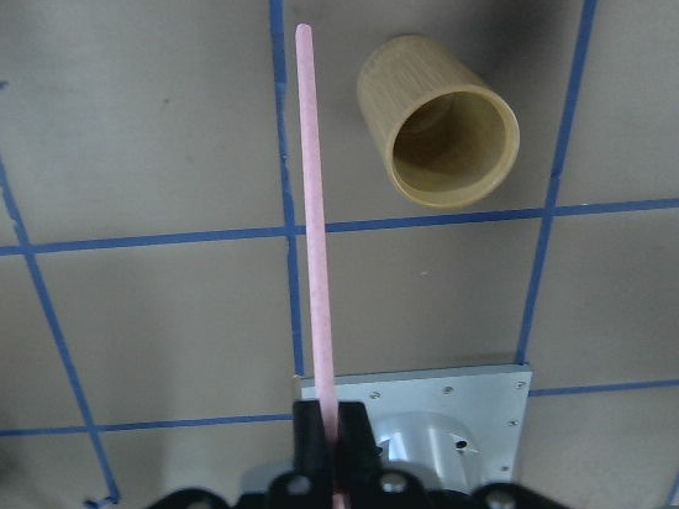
| the cup seen at (445, 131) real width (millimetres) | 78 |
| the cup seen at (445, 131) depth (millimetres) | 444 |
